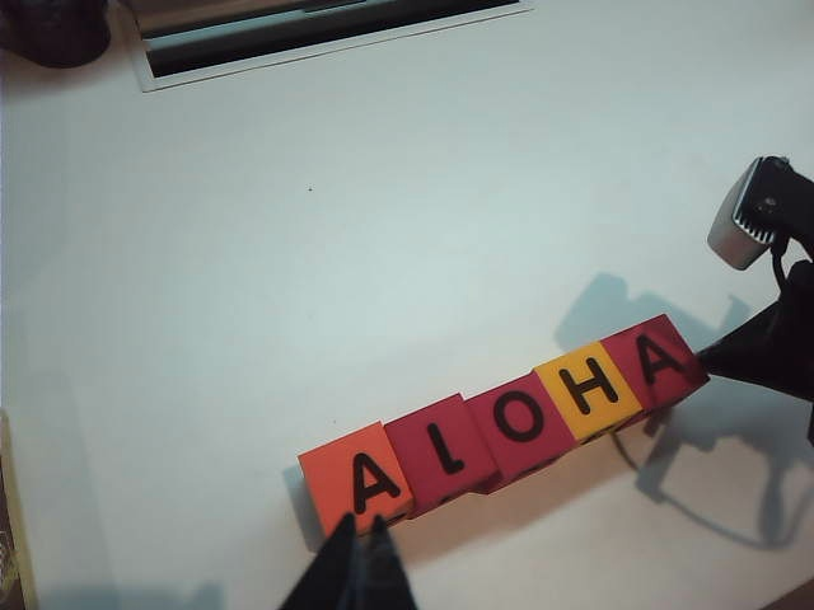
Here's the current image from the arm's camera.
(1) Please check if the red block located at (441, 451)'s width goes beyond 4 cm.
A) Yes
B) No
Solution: A
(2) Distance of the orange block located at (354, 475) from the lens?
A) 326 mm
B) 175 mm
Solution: A
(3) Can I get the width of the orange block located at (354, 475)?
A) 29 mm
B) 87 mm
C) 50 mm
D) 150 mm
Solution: C
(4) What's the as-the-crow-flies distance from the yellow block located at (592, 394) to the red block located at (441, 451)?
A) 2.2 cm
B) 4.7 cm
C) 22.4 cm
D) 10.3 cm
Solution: D
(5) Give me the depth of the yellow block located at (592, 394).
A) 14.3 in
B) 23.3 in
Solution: A
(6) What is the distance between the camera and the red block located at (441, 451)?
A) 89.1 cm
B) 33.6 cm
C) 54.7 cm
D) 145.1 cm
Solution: B
